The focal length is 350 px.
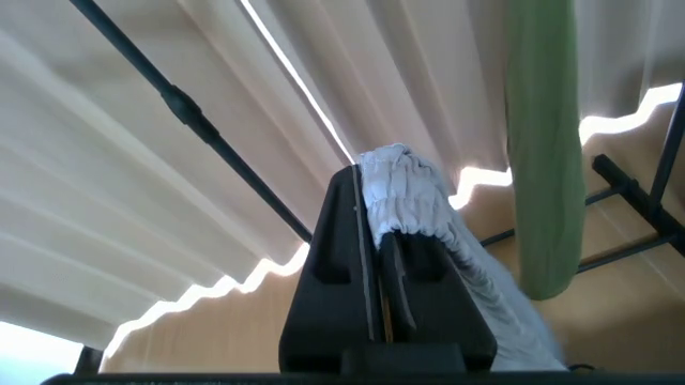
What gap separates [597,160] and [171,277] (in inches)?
54.17

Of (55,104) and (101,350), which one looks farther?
(101,350)

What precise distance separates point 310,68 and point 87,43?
15.78 inches

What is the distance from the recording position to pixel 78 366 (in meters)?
1.415

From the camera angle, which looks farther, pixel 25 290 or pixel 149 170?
pixel 25 290

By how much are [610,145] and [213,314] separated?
55.76 inches

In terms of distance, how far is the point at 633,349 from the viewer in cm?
74.0

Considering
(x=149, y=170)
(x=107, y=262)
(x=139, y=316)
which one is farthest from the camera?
(x=139, y=316)

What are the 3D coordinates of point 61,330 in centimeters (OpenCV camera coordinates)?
(-104.0, 51.5, 128.2)

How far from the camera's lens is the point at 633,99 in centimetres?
91.0

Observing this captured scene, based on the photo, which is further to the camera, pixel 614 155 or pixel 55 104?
pixel 614 155

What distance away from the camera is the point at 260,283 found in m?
1.274

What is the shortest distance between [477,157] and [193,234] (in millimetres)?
864

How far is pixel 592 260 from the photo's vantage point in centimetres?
86.1

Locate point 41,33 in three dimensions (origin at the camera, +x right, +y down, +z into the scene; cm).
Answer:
(-51.0, -27.2, 58.7)

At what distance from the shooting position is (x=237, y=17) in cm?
62.0

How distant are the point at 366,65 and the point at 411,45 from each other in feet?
0.328

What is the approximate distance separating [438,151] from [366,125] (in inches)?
9.25

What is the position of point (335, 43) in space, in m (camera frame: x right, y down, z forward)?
(-0.010, -0.296, 0.686)

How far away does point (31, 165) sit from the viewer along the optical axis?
778 millimetres

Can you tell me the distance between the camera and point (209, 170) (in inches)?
33.63

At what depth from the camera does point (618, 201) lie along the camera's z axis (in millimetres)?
915

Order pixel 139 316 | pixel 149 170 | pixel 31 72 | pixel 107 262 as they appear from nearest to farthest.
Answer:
pixel 31 72, pixel 149 170, pixel 107 262, pixel 139 316
